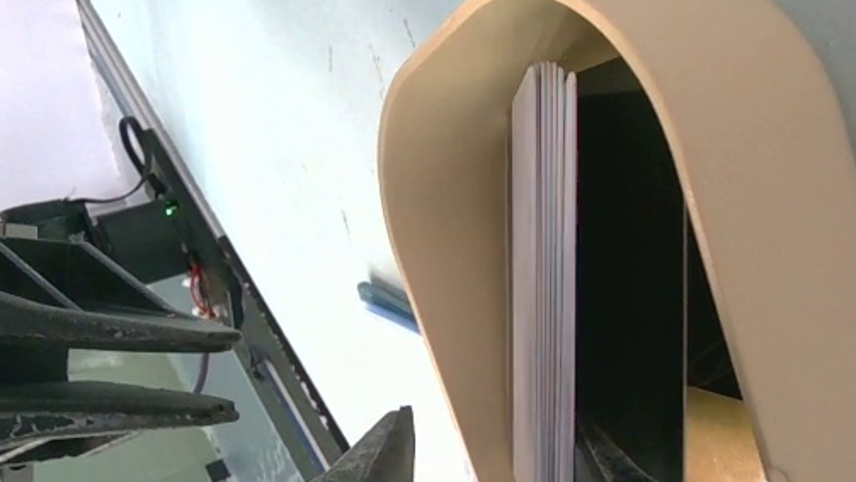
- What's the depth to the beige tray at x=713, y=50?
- about 0.104 m
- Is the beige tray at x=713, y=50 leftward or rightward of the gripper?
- right
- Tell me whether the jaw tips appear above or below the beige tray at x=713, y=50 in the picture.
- below
